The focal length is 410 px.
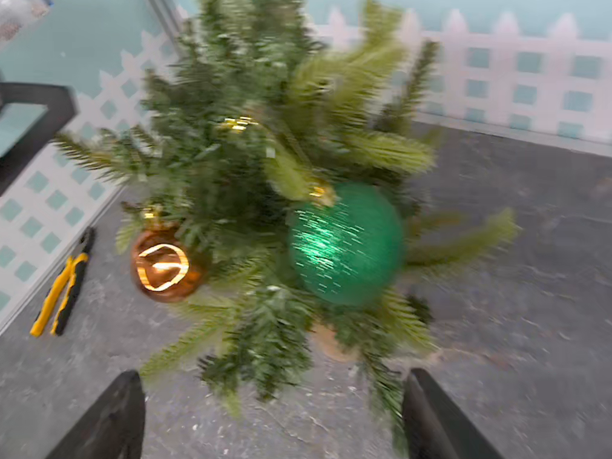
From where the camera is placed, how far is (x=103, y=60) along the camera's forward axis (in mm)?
712

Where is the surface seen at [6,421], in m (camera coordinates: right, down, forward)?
(-0.404, 0.237, 0.554)

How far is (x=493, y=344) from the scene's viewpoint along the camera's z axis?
1.501 feet

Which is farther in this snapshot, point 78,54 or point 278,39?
point 78,54

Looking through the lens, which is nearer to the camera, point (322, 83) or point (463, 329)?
point (322, 83)

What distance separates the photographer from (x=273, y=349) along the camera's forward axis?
0.255 m

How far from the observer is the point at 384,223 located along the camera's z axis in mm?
198

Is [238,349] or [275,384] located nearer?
[275,384]

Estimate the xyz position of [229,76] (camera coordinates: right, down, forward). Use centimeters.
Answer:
(-4.3, -8.1, 21.7)

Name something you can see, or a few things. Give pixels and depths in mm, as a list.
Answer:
- glittery green ball (346, 243): 195 mm

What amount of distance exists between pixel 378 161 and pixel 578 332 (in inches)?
13.49

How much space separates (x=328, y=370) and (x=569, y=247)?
30.1 centimetres

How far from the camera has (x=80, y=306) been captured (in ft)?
2.045

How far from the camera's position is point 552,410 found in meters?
0.418

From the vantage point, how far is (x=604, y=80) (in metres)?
0.502

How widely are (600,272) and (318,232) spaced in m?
0.409

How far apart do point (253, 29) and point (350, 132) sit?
3.02 inches

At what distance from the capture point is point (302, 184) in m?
0.194
